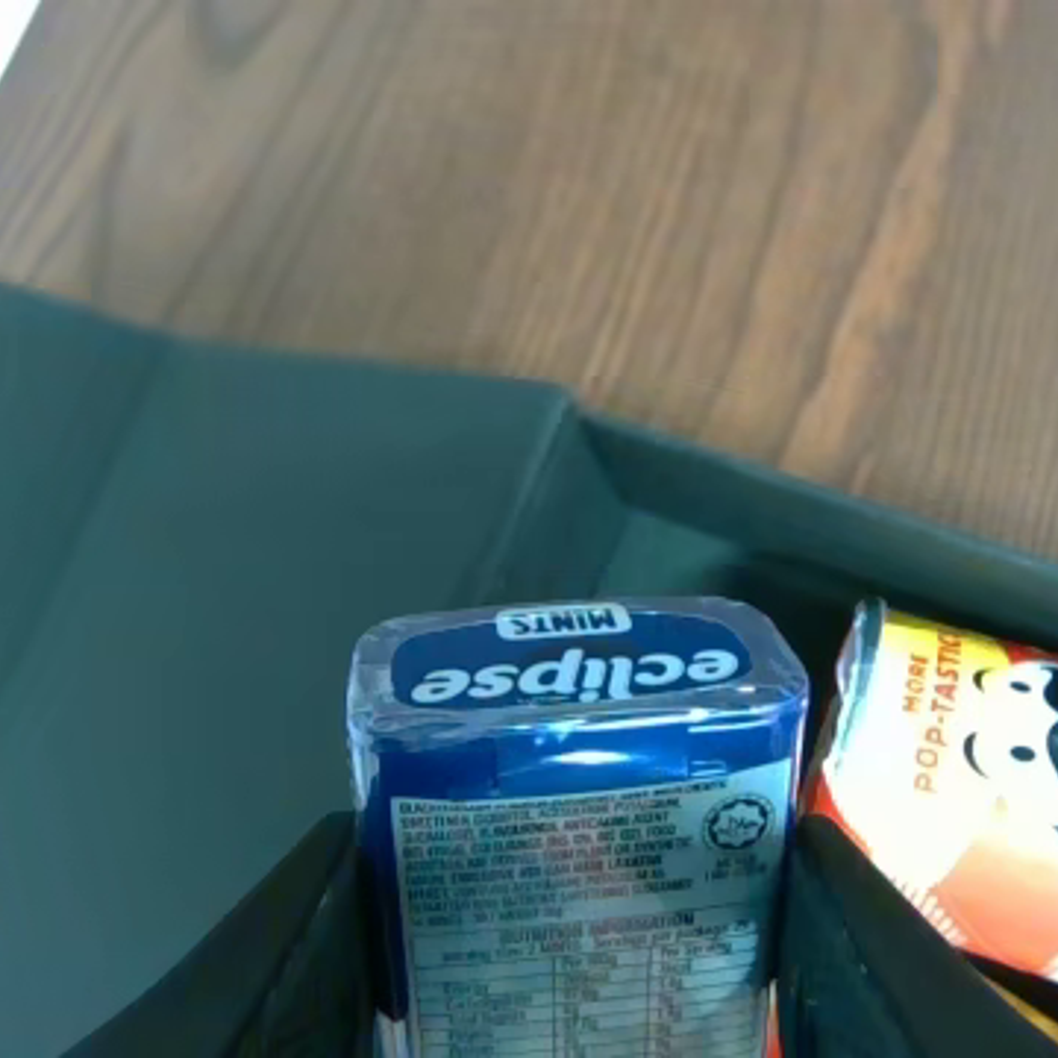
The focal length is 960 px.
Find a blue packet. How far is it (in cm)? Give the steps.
Pixel: (577, 730)
Endpoints: (360, 828), (786, 828)
Size in the image = 786 − 360 = 426 px
Physical size ≈ 3.6 cm
Depth = focal length × physical size / size in the image = 960 × 3.6 / 426 = 8.1 cm
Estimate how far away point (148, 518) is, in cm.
28.4
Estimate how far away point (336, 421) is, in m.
0.247
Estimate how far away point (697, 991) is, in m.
0.087
